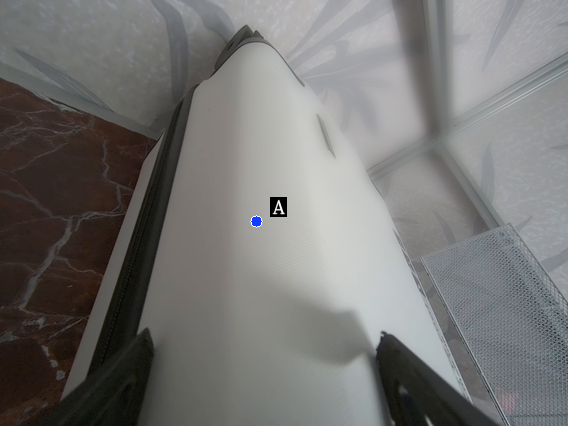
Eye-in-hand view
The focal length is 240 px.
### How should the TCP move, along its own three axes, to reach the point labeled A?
0.002 meters to the left, 0.039 meters up, 0.028 meters forward

